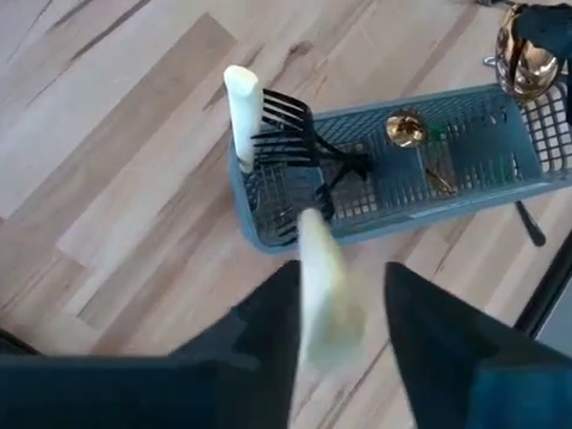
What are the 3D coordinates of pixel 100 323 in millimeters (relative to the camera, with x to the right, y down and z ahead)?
(-174, 103, 375)

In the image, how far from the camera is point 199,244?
1.310 ft

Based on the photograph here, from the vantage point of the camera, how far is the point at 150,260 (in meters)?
0.388

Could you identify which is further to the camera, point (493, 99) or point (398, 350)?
point (493, 99)

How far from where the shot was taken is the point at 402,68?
0.457 meters

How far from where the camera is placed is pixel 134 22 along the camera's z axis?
0.388 meters

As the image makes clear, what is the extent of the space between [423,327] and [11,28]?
443 millimetres

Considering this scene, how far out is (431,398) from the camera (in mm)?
74

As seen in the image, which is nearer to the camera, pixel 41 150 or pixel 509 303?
pixel 41 150

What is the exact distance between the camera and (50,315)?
1.193 feet

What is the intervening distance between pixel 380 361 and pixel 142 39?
1.417 feet

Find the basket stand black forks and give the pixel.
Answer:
(292, 142)

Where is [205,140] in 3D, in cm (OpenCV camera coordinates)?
(-8.2, -7.7, 40.2)

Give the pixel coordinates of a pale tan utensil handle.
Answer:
(321, 286)

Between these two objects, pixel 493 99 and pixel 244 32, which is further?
pixel 244 32

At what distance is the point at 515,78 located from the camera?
0.295 meters

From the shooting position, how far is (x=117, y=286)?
38.0 centimetres

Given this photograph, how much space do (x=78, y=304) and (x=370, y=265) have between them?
301 millimetres

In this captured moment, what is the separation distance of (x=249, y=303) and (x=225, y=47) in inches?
15.26
